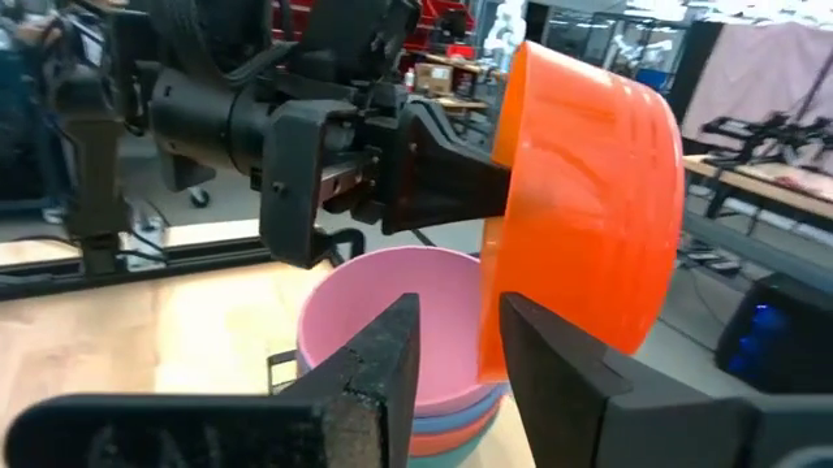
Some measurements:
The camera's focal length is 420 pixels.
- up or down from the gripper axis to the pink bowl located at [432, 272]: down
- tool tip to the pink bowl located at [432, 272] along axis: 8.2 in
